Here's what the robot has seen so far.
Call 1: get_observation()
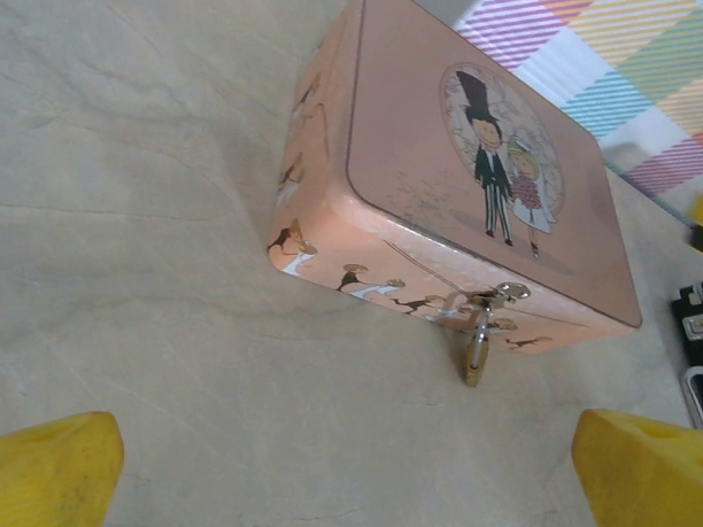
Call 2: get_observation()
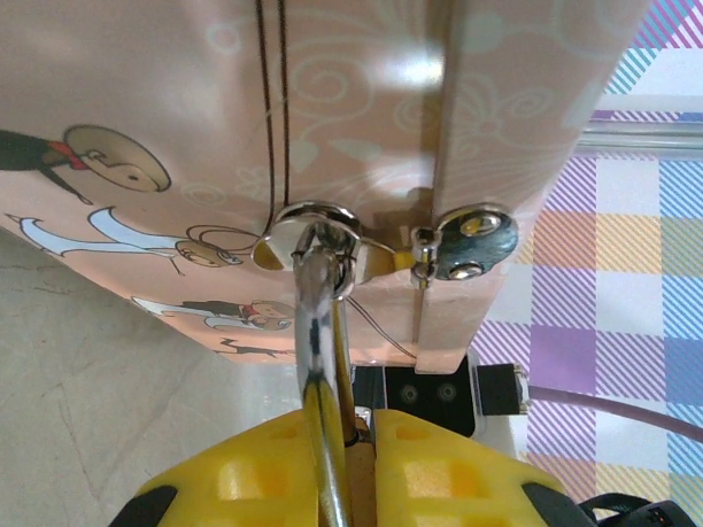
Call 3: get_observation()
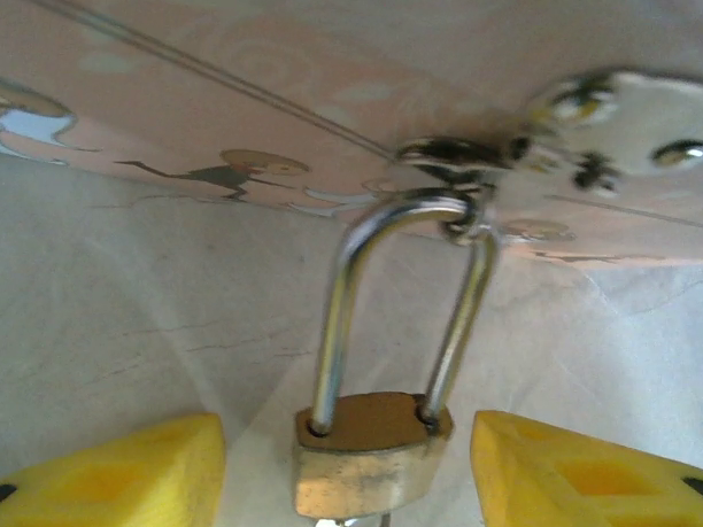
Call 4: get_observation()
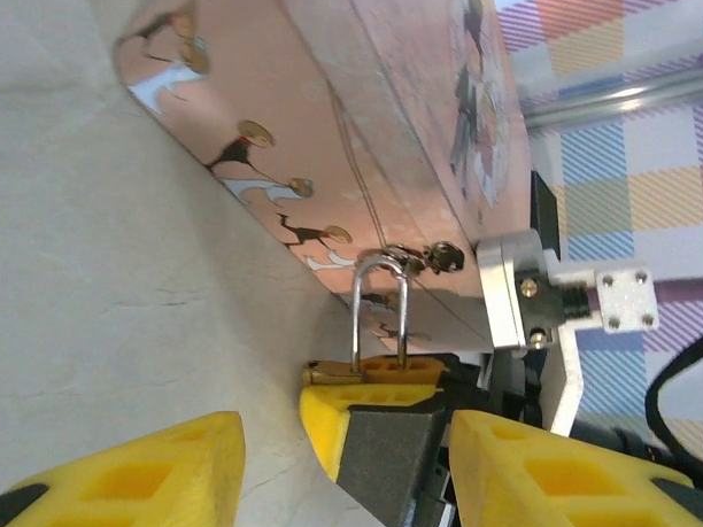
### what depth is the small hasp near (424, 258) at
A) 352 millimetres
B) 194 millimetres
B

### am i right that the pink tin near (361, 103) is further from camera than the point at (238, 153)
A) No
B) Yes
A

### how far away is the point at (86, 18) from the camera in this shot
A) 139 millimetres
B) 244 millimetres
A

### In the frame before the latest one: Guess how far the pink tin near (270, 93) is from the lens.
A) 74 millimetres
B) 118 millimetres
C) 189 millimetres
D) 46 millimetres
D

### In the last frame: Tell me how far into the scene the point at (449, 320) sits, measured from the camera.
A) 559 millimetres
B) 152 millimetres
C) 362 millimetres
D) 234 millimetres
D

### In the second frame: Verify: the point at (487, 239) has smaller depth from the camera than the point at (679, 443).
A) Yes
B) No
A

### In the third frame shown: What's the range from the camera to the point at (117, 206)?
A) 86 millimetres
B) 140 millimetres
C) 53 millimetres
A

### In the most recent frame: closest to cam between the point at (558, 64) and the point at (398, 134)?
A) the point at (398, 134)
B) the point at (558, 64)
A

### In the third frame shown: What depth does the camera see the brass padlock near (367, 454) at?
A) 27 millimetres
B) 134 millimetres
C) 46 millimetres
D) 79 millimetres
D

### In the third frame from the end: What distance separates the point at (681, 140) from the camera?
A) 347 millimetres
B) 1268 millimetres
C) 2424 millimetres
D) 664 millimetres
D

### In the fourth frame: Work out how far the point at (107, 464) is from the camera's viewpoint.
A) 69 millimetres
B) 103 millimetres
A

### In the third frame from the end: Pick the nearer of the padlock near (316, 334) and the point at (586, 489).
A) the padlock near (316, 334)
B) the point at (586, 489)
A

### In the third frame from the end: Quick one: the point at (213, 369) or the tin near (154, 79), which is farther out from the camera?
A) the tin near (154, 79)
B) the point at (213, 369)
B

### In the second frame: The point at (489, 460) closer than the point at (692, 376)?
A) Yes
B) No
A

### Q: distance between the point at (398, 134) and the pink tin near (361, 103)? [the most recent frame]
16 millimetres

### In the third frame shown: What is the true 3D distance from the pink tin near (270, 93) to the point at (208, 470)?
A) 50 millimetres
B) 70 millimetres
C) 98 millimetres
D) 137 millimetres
B

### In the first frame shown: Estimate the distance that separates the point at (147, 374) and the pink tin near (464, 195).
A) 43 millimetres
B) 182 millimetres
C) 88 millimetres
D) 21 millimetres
B

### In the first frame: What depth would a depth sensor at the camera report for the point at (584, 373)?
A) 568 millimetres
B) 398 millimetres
B

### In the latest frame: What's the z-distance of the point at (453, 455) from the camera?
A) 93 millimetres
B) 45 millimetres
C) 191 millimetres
A

